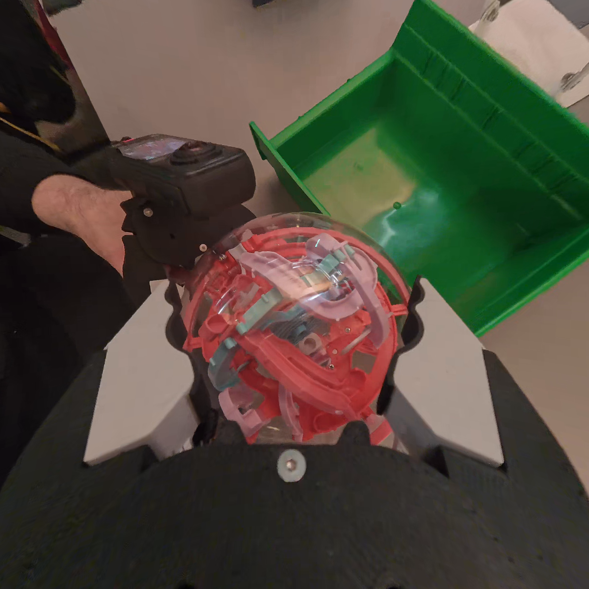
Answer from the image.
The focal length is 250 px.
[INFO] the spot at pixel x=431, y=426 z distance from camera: 60 mm
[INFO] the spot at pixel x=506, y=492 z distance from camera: 49 mm
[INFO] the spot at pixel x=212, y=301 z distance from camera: 139 mm
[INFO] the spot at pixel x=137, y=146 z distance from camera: 148 mm
